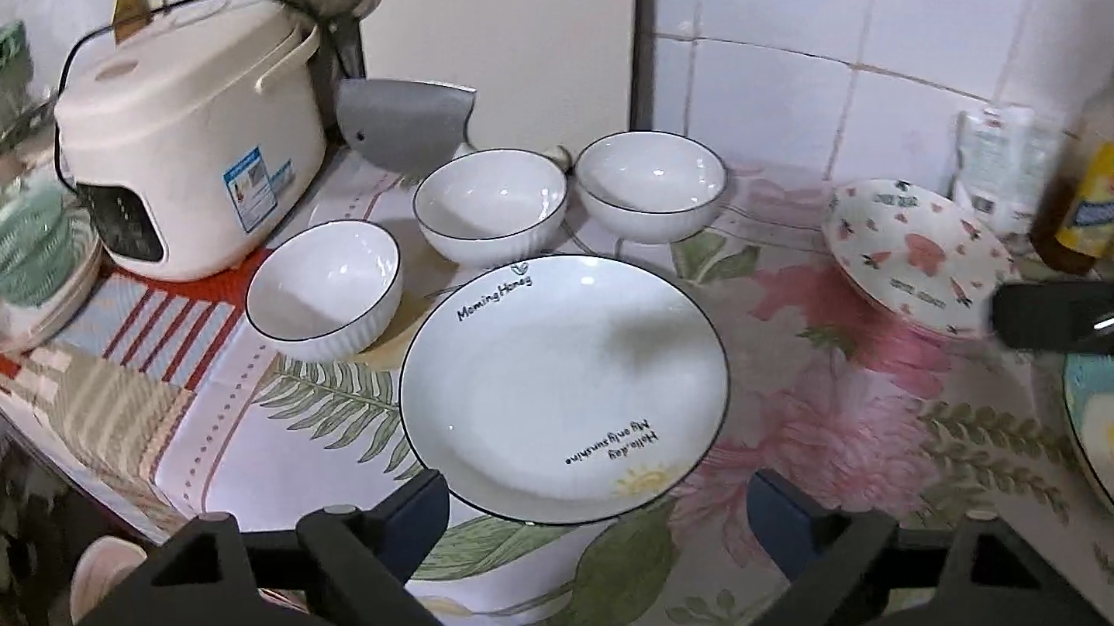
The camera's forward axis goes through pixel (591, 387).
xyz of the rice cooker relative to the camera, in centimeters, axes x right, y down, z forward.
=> (-31.0, -16.0, 34.8)
